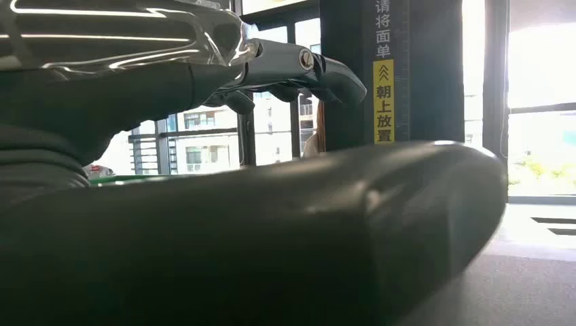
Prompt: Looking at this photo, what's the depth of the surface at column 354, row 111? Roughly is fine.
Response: 0.34 metres.

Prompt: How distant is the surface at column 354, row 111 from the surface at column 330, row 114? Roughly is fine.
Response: 0.03 metres.

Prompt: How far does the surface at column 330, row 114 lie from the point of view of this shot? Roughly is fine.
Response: 0.35 metres.

